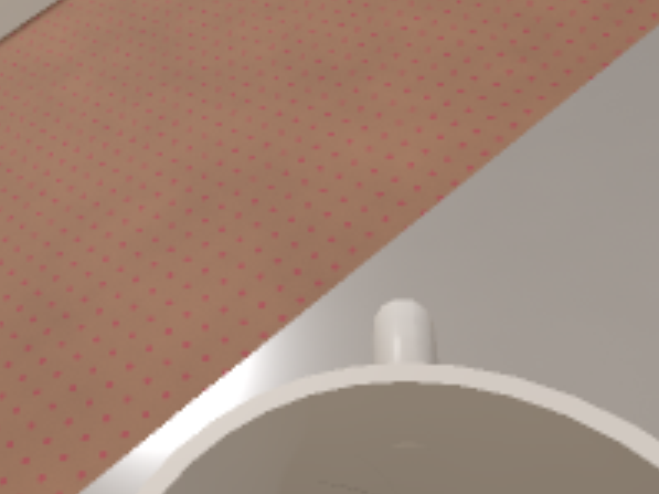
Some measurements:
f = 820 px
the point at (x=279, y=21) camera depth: 372 mm
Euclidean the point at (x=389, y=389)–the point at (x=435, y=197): 174 mm
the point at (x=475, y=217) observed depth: 278 mm
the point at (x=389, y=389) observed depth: 117 mm
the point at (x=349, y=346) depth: 247 mm
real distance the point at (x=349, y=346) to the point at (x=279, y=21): 182 mm
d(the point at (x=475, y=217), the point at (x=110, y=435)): 132 mm
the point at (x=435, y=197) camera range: 286 mm
